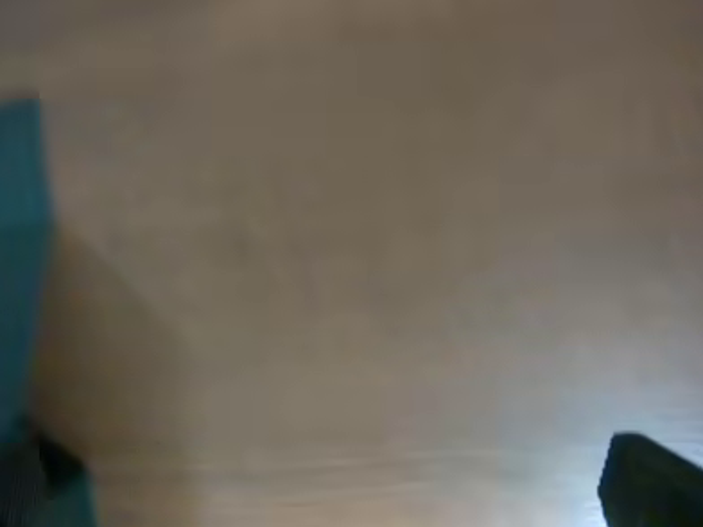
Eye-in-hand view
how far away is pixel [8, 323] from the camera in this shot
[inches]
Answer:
Pixel [8, 323] sits about 13.0 in away.
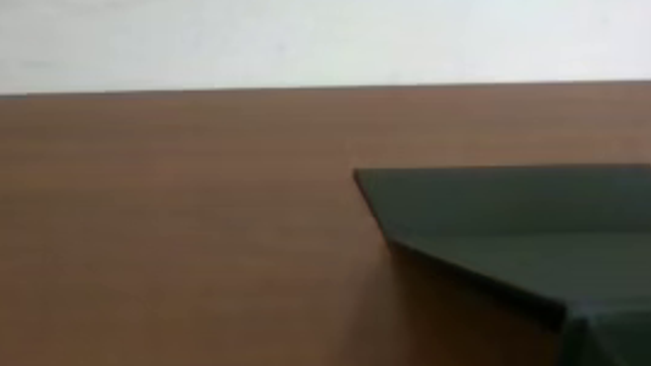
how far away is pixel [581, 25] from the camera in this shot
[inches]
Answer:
Pixel [581, 25] sits about 27.8 in away.
